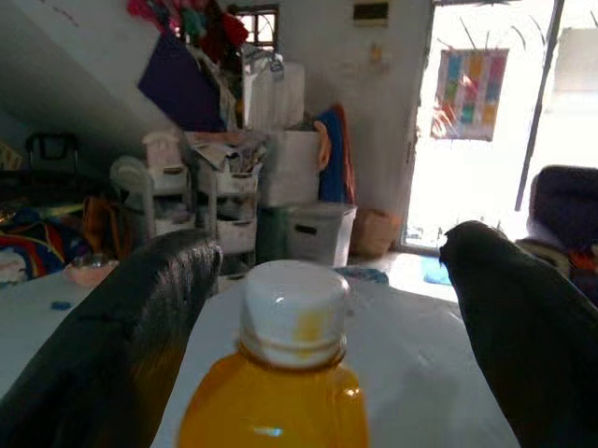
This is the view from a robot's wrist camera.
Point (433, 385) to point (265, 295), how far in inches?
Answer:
14.3
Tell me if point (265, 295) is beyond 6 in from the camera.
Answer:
No
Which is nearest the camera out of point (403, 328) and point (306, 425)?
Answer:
point (306, 425)
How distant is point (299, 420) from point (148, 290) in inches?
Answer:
2.1
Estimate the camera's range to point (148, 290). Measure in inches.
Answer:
2.6
